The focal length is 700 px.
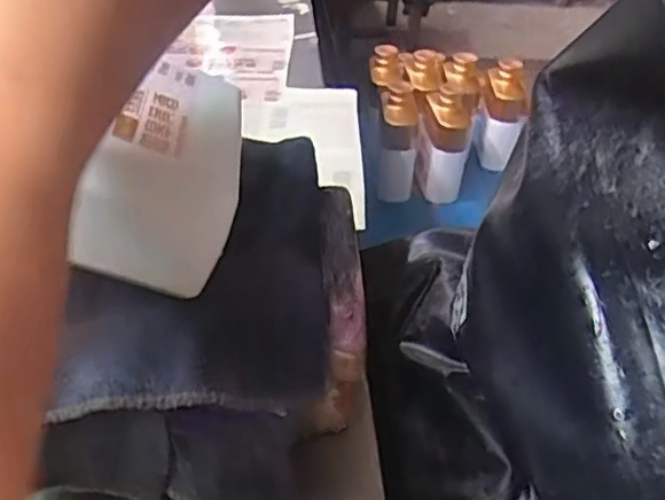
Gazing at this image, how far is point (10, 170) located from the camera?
132 millimetres

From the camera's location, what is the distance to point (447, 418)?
348mm

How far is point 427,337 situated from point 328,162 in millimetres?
192

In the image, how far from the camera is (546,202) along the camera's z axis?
0.824 feet

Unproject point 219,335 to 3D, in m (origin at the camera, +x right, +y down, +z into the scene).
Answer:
(-0.041, 0.031, 0.256)

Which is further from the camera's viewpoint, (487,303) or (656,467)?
(487,303)

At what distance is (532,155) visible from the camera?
0.262 m

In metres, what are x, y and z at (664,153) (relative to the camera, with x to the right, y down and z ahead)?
(0.101, -0.030, 0.213)

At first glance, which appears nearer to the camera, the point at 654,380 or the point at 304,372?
the point at 654,380

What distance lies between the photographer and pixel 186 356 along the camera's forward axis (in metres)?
0.252

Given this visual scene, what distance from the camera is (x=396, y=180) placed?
1.080 m

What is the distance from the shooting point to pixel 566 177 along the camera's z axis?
245mm

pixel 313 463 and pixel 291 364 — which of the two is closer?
pixel 291 364

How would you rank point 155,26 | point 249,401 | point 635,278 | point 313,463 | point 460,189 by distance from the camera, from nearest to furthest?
point 155,26
point 635,278
point 249,401
point 313,463
point 460,189

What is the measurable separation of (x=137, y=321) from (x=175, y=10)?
0.110 metres

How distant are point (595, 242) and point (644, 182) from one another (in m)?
0.024

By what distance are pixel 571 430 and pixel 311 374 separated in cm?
9.6

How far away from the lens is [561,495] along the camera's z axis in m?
0.222

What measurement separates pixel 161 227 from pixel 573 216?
0.455 ft

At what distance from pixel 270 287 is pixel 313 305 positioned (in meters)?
0.019

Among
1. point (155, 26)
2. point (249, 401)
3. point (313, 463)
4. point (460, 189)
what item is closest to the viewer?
point (155, 26)

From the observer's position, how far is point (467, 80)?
1110mm

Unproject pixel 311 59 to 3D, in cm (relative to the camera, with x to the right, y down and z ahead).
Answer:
(-2.1, -18.7, 68.4)
